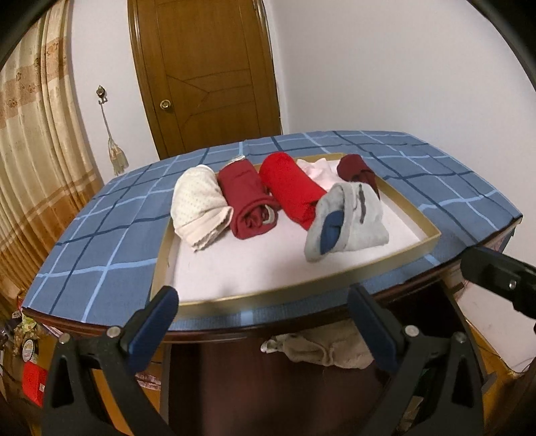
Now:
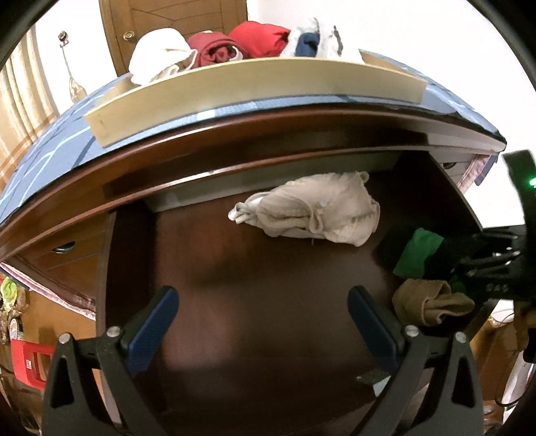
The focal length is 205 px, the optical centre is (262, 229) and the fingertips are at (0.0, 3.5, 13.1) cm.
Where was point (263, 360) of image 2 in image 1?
out of view
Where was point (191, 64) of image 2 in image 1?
[227, 223]
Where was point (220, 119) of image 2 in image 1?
[257, 323]
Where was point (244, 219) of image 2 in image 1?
[273, 351]
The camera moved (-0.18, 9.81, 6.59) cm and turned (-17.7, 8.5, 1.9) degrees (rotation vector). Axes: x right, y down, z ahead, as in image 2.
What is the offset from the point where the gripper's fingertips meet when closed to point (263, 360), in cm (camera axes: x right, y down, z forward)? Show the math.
Same point in image 1: out of view, so can't triangulate
Depth ≈ 16.7 cm
Right of the camera ≈ 0.1 cm
Down from the camera ≈ 12.5 cm
Offset = (right, down, depth) - fingertips = (0.1, 12.5, 16.7) - (0.0, 3.5, 13.1) = (0.1, 9.0, 3.6) cm
Would closing now pinch that exact spot? no
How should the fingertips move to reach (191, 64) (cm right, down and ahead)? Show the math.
Same point in image 1: (227, 223)
Lens distortion: too large to triangulate
Depth ≈ 15.3 cm
Right of the camera ≈ -7.4 cm
Down from the camera ≈ -17.2 cm
Offset = (right, down, depth) - fingertips = (-7.4, -17.2, 15.3) - (0.0, 3.5, 13.1) = (-7.4, -20.7, 2.2) cm
Would closing now pinch that exact spot? no
